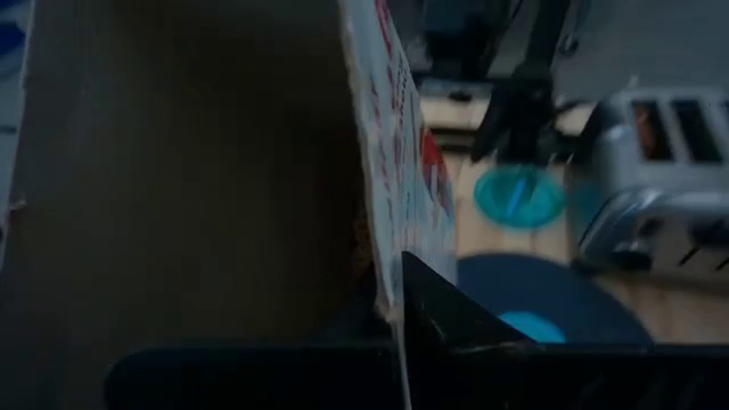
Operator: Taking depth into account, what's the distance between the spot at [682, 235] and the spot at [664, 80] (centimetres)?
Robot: about 228.2 cm
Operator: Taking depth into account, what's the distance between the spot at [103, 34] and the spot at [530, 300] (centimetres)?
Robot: about 59.3 cm
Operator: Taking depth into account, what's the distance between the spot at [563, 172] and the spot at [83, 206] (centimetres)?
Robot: about 77.4 cm
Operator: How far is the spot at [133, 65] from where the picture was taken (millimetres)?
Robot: about 156 mm
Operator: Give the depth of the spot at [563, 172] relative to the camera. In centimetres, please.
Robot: about 72.5 cm
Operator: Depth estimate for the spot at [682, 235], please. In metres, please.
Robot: about 0.458 m
